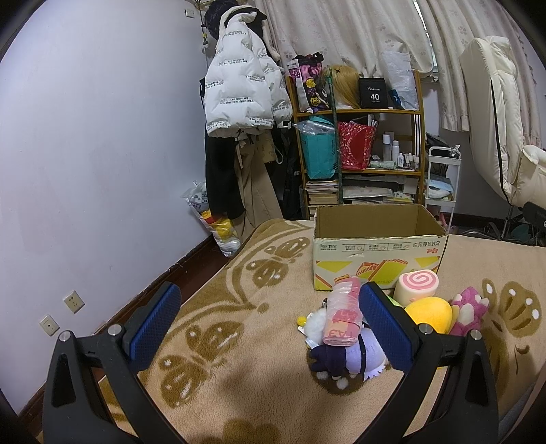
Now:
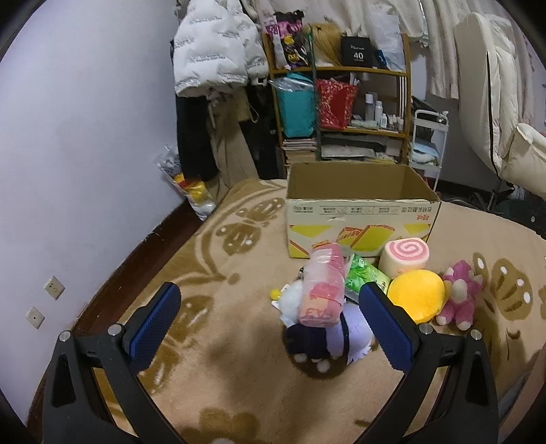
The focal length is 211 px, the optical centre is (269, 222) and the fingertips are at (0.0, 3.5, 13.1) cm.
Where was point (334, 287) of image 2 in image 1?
[353, 313]
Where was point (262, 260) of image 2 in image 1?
[289, 292]
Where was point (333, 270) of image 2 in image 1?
[353, 299]
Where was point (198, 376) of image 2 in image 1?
[225, 391]
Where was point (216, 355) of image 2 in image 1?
[244, 373]
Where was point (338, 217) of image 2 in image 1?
[357, 254]
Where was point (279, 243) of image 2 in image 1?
[304, 278]
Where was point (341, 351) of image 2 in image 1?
[358, 368]
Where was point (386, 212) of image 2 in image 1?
[399, 248]
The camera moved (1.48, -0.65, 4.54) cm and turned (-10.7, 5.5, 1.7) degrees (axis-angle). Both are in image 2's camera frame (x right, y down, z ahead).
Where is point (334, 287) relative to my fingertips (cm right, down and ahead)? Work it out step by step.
Match in image 1: (353, 313)
Lens distortion: too large to triangulate
Depth ≈ 22.8 cm
Right of the camera ≈ 7.5 cm
Down from the camera ≈ 7.5 cm
Offset = (right, down, depth) - fingertips = (7.5, 7.5, 22.8) - (0.0, 3.5, 13.1) = (7.5, 4.0, 9.7) cm
Would closing now pinch that exact spot? no
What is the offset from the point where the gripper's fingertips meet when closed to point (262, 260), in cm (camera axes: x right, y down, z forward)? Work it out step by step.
Match in image 1: (289, 292)
Lens distortion: too large to triangulate
Depth ≈ 35.4 cm
Right of the camera = (x - centre x) * depth / focal length = (262 - 269) * 35.4 / 211 = -1.2 cm
Down from the camera = (y - centre y) * depth / focal length = (260 - 222) * 35.4 / 211 = 6.4 cm
Offset = (right, down, depth) - fingertips = (-1.2, 6.4, 35.4) - (0.0, 3.5, 13.1) = (-1.2, 2.9, 22.3) cm
Would closing now pinch that exact spot? no
